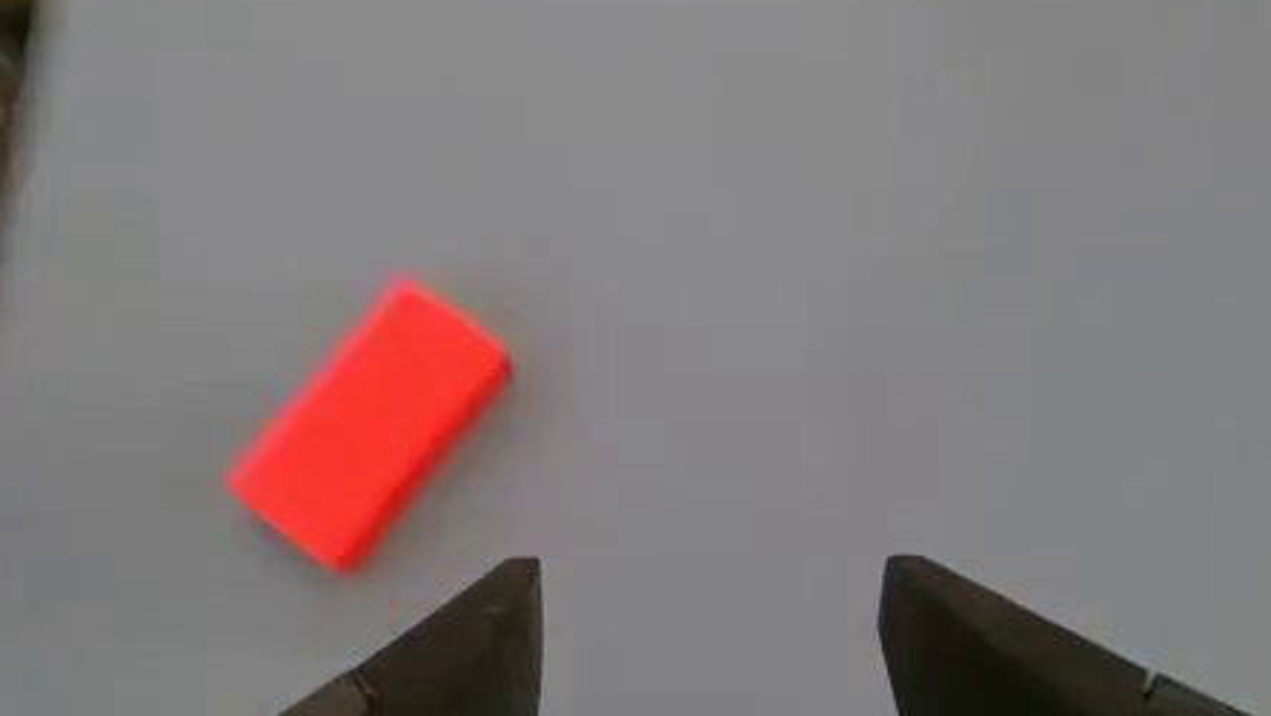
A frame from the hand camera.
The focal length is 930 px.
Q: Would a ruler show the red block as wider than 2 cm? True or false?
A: true
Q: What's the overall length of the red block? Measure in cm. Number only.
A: 6.3
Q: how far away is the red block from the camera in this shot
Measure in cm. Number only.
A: 20.6
